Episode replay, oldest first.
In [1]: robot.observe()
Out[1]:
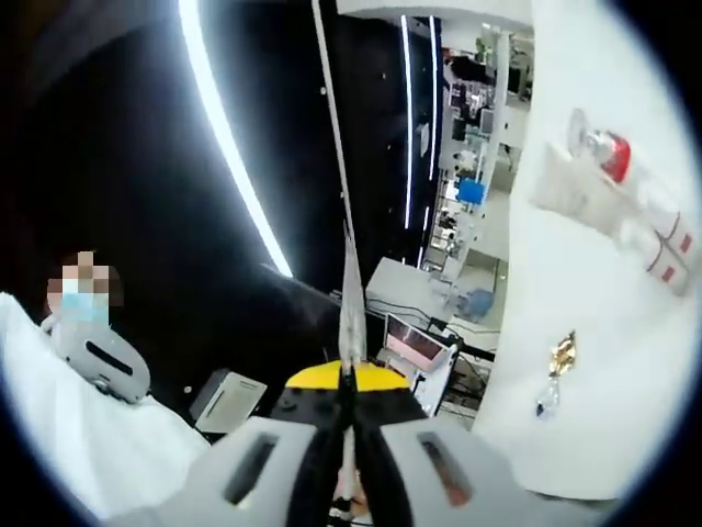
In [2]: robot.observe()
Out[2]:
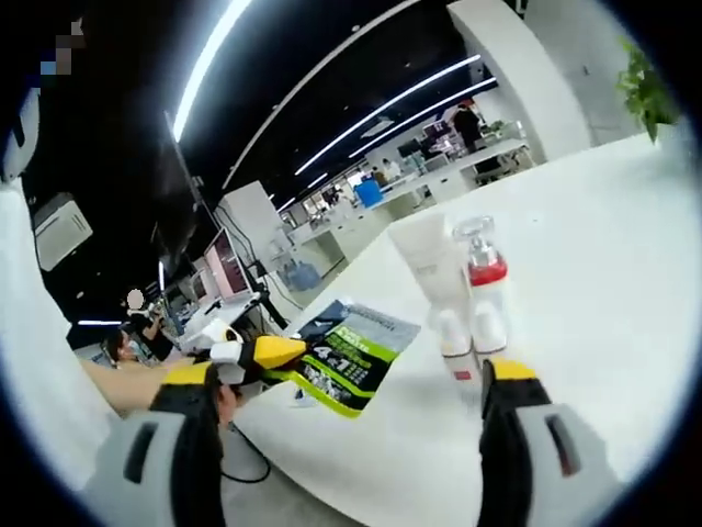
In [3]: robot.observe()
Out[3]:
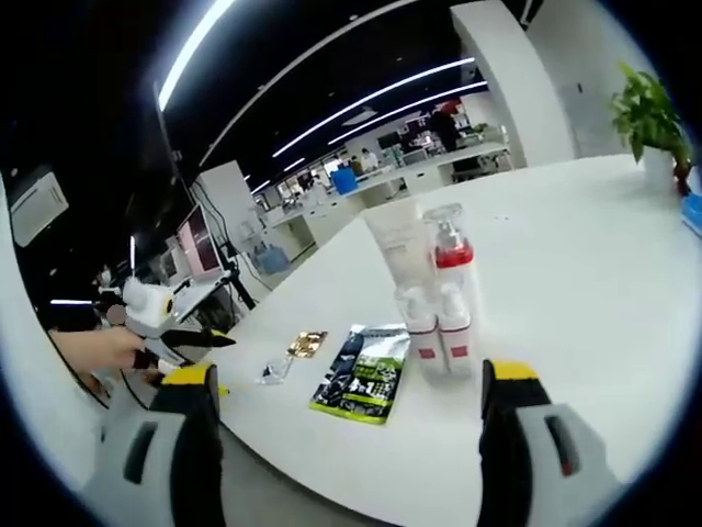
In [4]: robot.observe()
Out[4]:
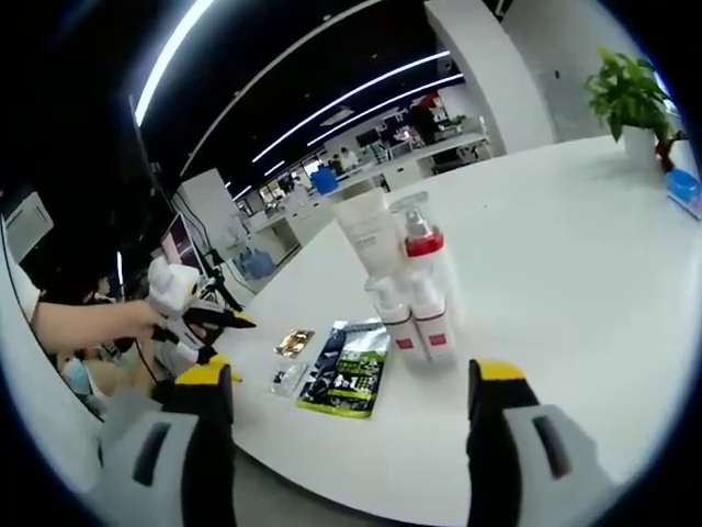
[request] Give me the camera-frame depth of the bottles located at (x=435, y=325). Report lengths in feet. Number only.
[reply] 0.6
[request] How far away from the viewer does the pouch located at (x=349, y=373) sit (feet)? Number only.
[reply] 0.9
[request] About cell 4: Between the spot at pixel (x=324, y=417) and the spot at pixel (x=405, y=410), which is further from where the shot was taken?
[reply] spot at pixel (x=324, y=417)
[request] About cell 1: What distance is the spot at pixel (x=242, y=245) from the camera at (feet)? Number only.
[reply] 6.9
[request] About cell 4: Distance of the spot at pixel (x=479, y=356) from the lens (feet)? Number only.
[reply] 0.7
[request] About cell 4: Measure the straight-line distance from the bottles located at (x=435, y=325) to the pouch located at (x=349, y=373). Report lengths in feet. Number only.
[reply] 0.5
